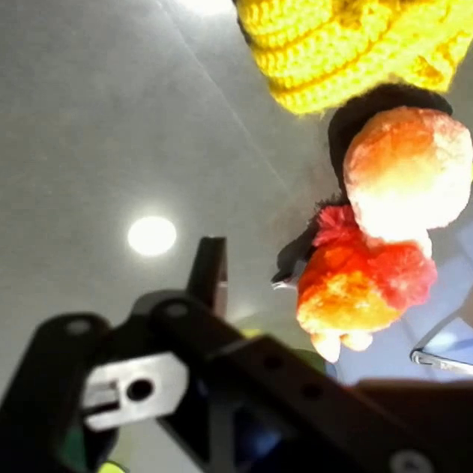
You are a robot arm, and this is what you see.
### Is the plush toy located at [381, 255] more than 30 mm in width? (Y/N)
Y

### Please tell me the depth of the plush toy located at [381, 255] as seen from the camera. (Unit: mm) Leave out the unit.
367

